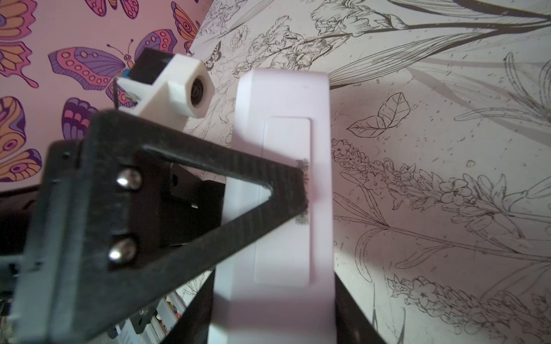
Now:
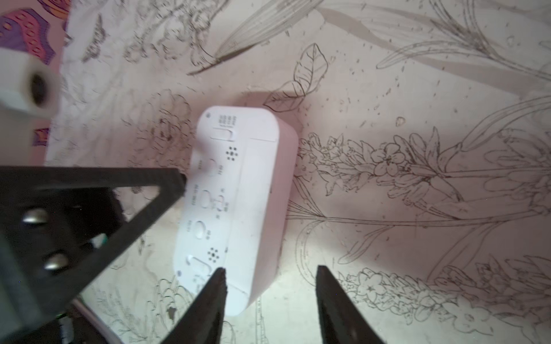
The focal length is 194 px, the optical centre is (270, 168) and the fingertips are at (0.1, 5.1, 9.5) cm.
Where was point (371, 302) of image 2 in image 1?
[422, 306]
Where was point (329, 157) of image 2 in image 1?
[400, 179]
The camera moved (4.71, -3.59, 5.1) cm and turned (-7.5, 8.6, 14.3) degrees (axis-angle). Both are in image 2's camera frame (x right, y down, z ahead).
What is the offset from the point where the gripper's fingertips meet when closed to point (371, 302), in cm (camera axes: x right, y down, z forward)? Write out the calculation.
In image 1: (422, 306)
Lens distortion: small
With the camera's turn undone = (422, 306) rotated by (7.5, -8.6, -14.3) degrees = (393, 229)
Shift in y = 229 - 302 = -73 px
Pixels from centre = 229 - 168 = 61 px
Depth = (focal length * move down - pixels from centre * move ahead) / shift = (194 * (-3.59) - 61 * 5.1) / (-73) = (-696.46 - 311.1) / (-73) = -1007.56 / (-73) = 13.8 cm
Right of the camera ≈ 7.2 cm
Down from the camera ≈ 8.9 cm
From the fingertips = (right, down, depth) - fingertips = (7.2, 8.9, 13.8) - (0.1, 5.1, 9.5) = (7.1, 3.8, 4.3) cm
Between the fingers? no
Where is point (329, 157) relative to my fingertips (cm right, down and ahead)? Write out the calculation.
In image 1: (400, 179)
Lens distortion: small
With the camera's turn undone = (400, 179) rotated by (7.5, -8.6, -14.3) degrees = (359, 127)
Shift in x = 359 - 329 = 30 px
Pixels from centre = 359 - 270 = 89 px
Depth = (focal length * move right - pixels from centre * move ahead) / shift = (194 * 4.71 - 89 * 5.1) / 30 = (913.74 - 453.9) / 30 = 459.84 / 30 = 15.3 cm
Right of the camera = (x - centre x) * depth / focal length = (329 - 270) * 15.3 / 194 = 4.7 cm
Down from the camera = (y - centre y) * depth / focal length = (157 - 168) * 15.3 / 194 = -0.9 cm
From the fingertips = (right, down, depth) - fingertips = (4.7, -0.9, 15.3) - (0.1, 5.1, 9.5) = (4.6, -6.0, 5.8) cm
Between the fingers? no
